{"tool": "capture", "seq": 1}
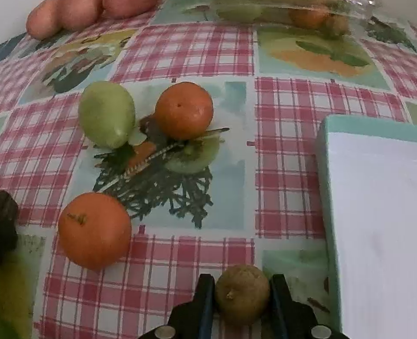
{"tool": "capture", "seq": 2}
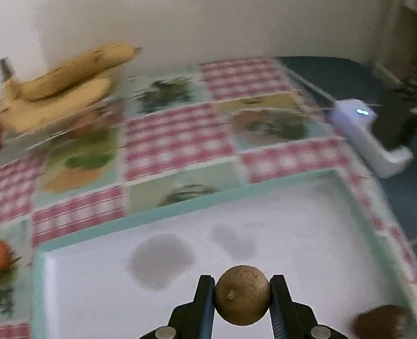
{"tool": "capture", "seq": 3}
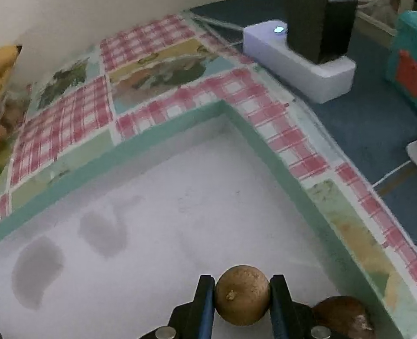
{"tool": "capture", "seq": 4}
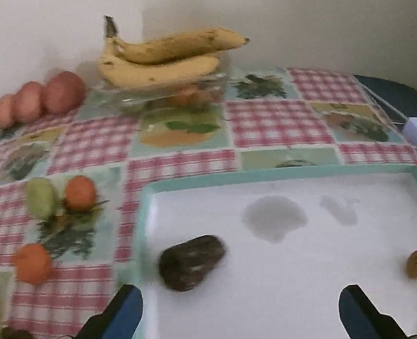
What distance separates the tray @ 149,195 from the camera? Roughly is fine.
241 mm
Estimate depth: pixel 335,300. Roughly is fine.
174 mm
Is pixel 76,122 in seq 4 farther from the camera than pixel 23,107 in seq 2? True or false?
true
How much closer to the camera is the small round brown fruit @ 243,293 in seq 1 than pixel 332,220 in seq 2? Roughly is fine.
133 mm
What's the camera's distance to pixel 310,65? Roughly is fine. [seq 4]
479 mm
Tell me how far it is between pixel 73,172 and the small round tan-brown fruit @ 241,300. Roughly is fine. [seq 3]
132 mm
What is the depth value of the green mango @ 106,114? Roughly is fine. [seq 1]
154 mm
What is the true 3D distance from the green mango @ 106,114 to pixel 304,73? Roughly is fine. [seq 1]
152 mm
